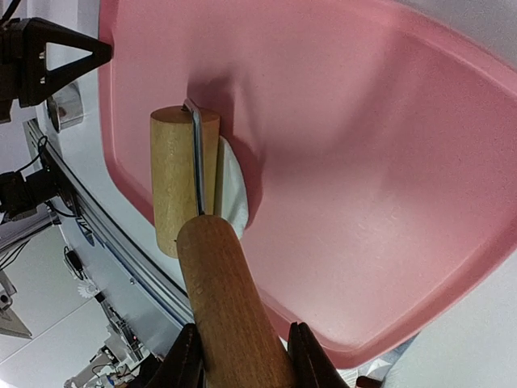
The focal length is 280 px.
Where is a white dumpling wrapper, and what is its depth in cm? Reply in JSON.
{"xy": [233, 190], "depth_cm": 16.2}
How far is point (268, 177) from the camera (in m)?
0.154
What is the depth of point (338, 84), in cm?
10.8
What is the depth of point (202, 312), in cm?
9.1
